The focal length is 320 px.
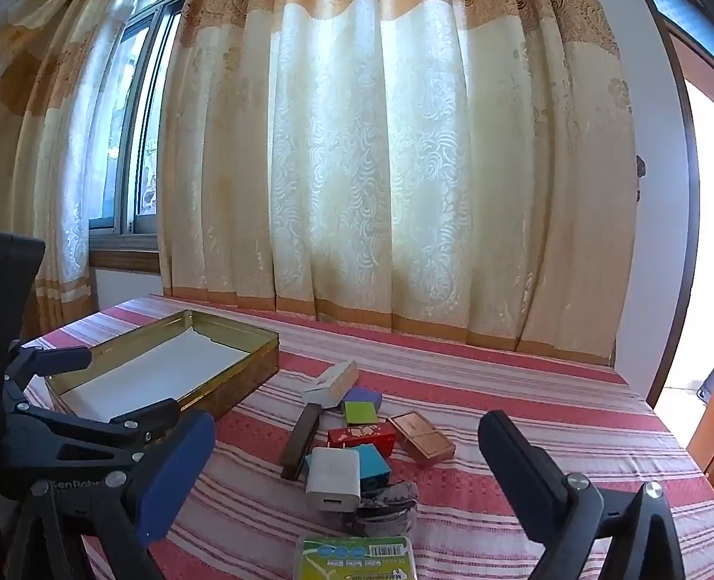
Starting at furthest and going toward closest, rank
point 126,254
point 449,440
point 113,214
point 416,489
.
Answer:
point 113,214 → point 126,254 → point 449,440 → point 416,489

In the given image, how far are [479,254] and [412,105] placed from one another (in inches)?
12.04

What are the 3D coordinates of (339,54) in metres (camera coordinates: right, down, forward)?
(-0.030, -0.483, 0.514)

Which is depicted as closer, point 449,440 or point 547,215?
point 449,440

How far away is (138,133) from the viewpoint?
801 millimetres

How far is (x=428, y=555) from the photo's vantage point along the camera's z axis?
0.550 ft

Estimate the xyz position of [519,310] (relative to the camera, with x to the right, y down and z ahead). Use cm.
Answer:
(31.4, 3.3, 55.6)

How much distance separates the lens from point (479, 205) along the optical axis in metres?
0.539

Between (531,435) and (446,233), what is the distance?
1.187 feet

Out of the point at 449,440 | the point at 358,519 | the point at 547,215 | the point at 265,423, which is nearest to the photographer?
the point at 358,519

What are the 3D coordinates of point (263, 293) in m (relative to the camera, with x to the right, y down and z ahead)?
(-0.199, 0.006, 0.657)

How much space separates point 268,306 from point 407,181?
0.382 m

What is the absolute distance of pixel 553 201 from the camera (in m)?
0.476

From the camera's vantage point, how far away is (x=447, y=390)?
41.8 centimetres

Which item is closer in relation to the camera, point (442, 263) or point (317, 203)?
point (442, 263)

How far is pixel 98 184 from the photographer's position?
859 millimetres

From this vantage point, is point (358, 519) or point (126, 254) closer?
point (358, 519)

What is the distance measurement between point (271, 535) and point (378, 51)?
28.42 inches

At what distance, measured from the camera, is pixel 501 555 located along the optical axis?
16.1cm

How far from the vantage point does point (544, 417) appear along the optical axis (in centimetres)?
35.5

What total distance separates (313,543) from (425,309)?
0.491m

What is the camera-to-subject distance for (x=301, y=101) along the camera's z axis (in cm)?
54.6

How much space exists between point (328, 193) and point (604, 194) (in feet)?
1.809
